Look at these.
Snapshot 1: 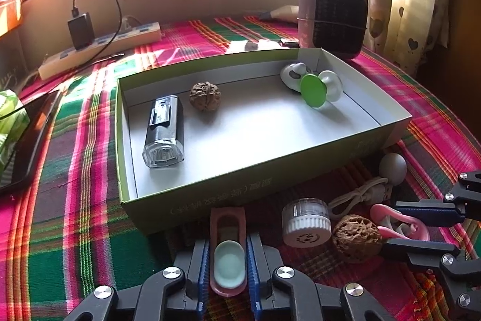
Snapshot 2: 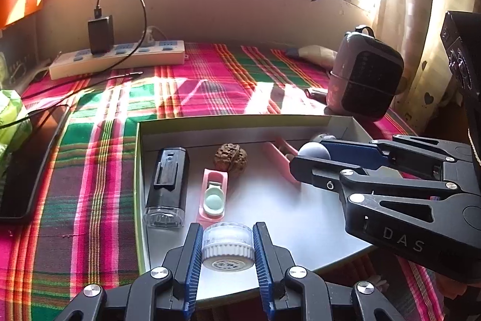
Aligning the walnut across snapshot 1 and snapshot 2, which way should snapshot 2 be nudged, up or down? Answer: up
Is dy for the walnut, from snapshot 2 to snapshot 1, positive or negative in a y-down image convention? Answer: negative
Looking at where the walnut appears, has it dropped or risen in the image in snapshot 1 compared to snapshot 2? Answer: risen
